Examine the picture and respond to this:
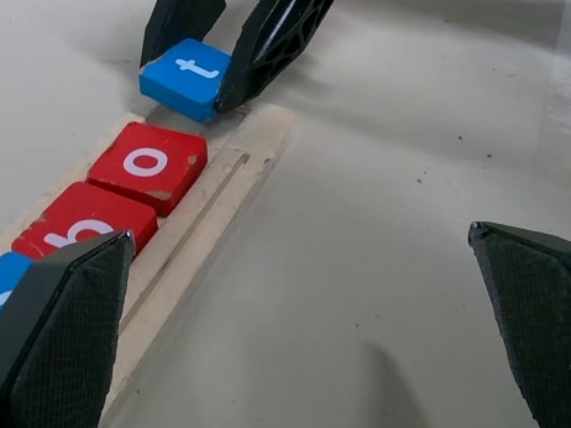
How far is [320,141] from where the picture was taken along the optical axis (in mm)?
195

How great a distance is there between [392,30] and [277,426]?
8.47 inches

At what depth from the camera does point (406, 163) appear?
0.190 metres

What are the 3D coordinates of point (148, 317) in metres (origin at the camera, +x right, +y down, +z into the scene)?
(-0.038, 0.029, 0.135)

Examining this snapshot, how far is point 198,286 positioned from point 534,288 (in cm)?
9.2

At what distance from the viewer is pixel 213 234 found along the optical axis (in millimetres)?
156

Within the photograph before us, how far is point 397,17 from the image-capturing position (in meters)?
0.271

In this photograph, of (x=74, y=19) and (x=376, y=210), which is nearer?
(x=376, y=210)

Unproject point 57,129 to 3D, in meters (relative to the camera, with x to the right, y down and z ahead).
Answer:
(-0.090, -0.034, 0.188)

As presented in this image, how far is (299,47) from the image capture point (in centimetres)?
19.2

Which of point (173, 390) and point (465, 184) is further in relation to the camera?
point (465, 184)

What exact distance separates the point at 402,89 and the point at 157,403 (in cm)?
17.0

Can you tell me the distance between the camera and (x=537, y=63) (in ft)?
0.825

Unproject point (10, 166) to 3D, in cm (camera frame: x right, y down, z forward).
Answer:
(-10.1, -1.7, 17.2)

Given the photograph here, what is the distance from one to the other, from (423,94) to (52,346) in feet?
0.650

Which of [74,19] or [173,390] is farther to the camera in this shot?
[74,19]

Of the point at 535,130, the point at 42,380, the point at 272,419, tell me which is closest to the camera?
the point at 42,380

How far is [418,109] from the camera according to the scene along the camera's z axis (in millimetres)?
215

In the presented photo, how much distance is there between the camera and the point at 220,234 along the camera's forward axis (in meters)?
0.156

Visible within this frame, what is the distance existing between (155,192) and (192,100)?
4.1 cm

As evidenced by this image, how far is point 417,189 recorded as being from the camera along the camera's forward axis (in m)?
0.180

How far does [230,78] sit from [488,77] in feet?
0.443

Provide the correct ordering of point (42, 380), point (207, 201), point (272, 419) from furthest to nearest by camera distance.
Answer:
point (207, 201) > point (272, 419) > point (42, 380)
